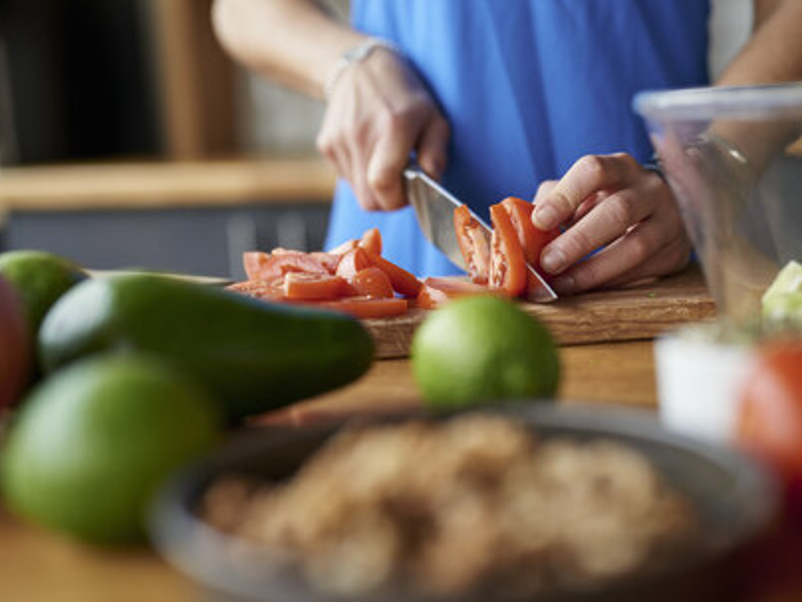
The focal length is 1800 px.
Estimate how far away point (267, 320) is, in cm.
76.2
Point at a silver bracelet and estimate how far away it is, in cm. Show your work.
Pixel: (356, 58)
Edge pixels: (324, 82), (388, 40)
Apparent size = √((388 − 324)² + (82 − 40)²) = 77 px
Physical size ≈ 5.0 cm
Depth = focal length × physical size ÷ apparent size = 1800 × 5.0 ÷ 77 = 116.9 cm
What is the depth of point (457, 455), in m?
0.612
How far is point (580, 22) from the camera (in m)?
1.215
